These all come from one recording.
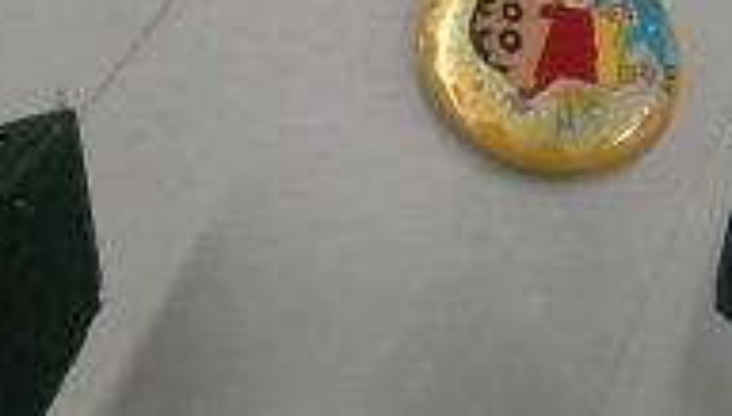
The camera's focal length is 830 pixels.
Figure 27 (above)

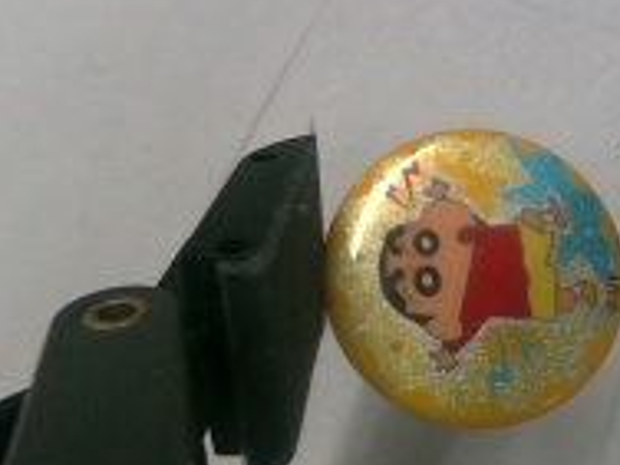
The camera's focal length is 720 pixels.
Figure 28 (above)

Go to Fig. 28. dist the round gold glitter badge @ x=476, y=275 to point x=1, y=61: 135 millimeters
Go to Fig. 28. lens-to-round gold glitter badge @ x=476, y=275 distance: 89 millimeters
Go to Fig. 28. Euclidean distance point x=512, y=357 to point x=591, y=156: 82 millimeters
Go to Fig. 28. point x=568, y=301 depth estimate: 87 millimeters
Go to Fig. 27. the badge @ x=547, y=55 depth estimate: 134 millimeters
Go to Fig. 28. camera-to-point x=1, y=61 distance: 179 millimeters
